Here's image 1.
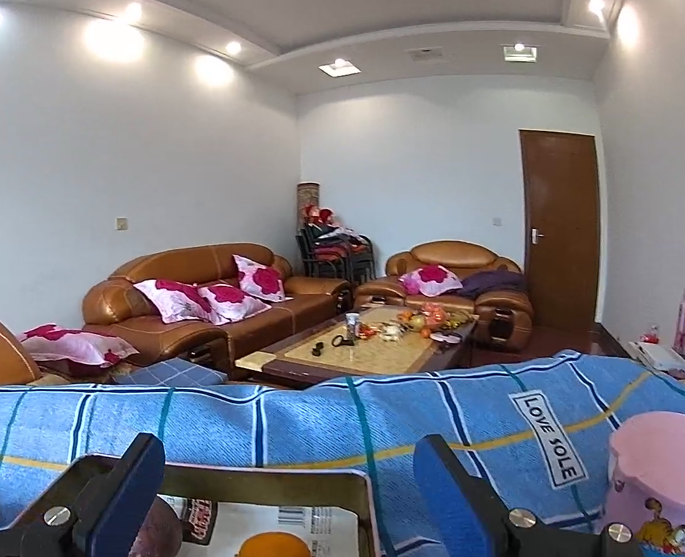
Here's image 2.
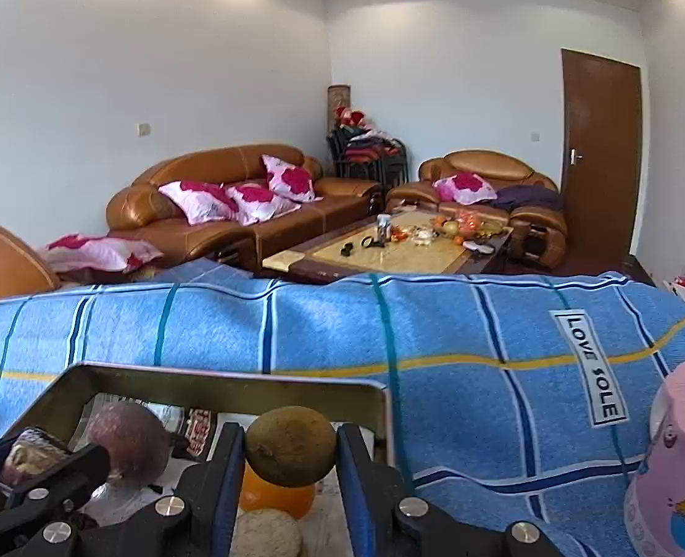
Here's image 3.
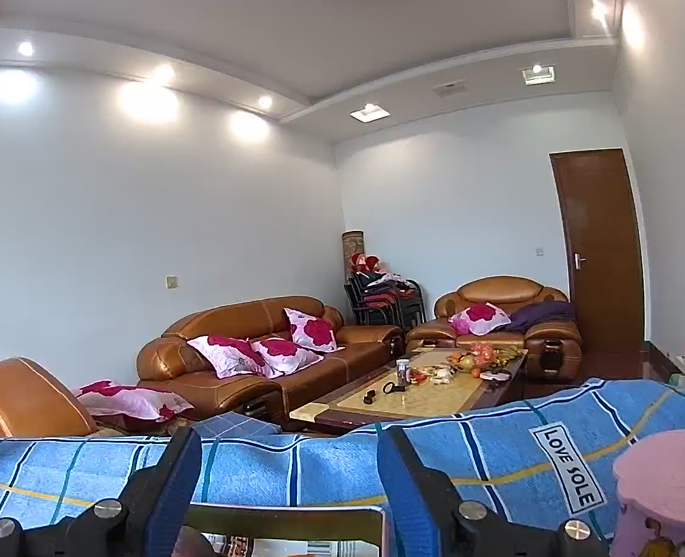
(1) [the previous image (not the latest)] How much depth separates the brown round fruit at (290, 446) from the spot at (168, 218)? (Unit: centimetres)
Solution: 197 centimeters.
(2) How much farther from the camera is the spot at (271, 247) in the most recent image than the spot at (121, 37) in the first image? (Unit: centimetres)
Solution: 138 centimeters.
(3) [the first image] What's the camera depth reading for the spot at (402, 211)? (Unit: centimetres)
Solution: 412 centimeters.
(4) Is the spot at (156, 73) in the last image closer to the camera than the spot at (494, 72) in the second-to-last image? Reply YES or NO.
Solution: YES.
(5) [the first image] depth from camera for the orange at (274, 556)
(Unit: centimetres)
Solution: 15 centimeters.
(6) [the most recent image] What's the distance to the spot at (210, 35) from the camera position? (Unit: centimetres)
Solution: 230 centimeters.
